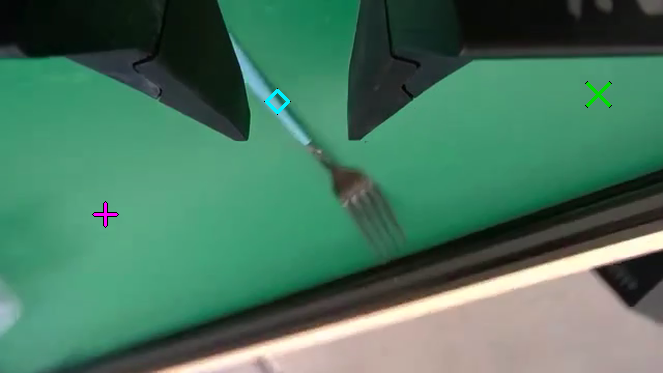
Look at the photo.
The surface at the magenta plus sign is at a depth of 9.3 in.
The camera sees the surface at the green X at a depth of 6.0 in.
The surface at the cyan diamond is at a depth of 7.1 in.
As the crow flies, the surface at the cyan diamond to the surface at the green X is 6.1 in.
